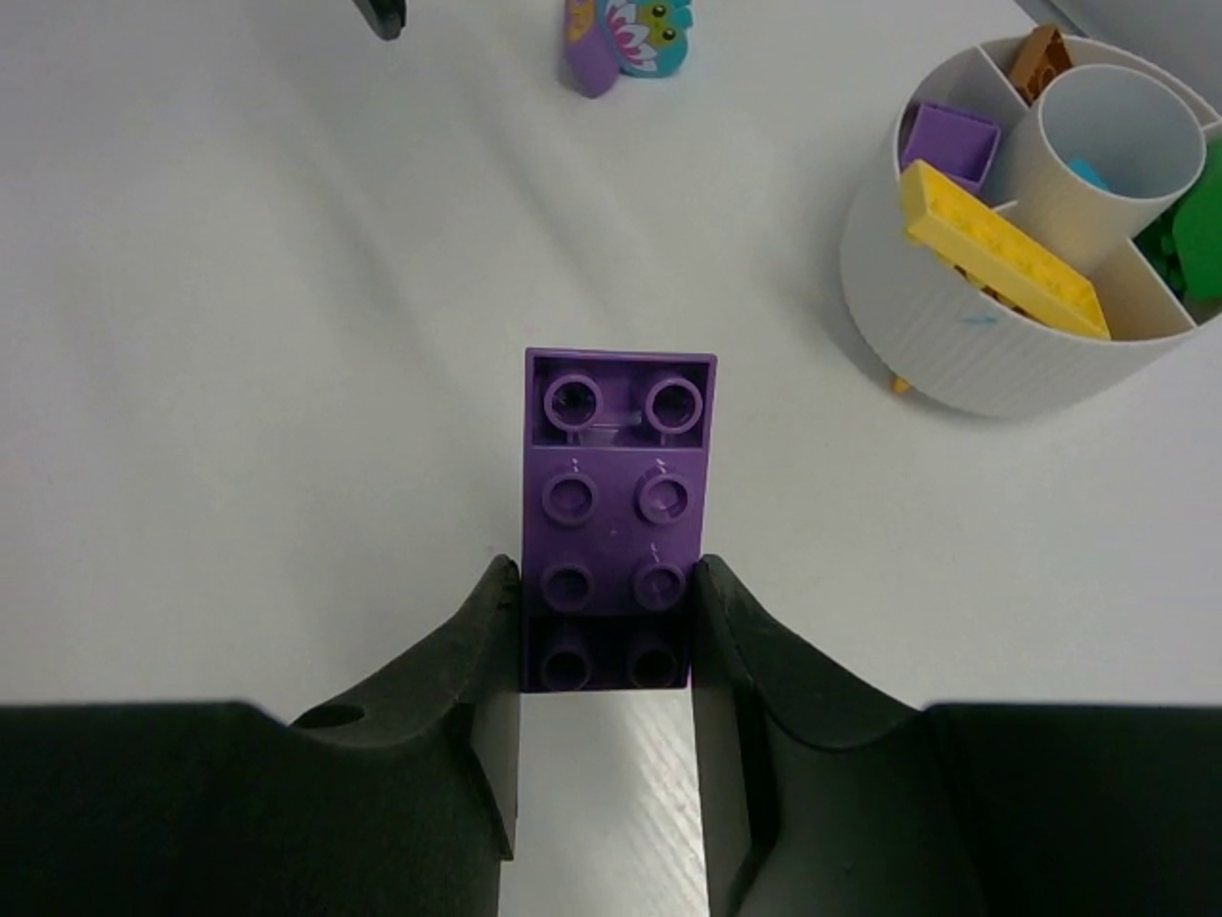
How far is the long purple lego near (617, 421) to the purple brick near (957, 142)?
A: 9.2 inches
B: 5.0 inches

A

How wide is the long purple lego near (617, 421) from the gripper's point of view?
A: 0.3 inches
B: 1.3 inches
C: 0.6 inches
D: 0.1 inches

B

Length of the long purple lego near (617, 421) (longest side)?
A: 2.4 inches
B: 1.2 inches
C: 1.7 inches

A

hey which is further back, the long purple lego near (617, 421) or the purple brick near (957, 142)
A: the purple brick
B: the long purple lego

A

